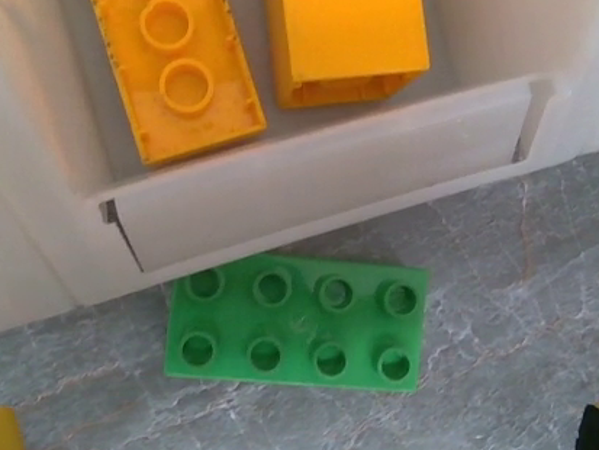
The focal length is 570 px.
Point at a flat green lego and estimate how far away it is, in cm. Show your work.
Location: (293, 324)
Edges: (169, 312), (422, 329)
Apparent size = √((422 − 169)² + (329 − 312)²) = 254 px
Actual size ≈ 6.3 cm
Depth = focal length × actual size ÷ apparent size = 570 × 6.3 ÷ 254 = 14.1 cm
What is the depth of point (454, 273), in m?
0.165
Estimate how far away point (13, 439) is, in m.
0.095
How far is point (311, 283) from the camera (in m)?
0.141
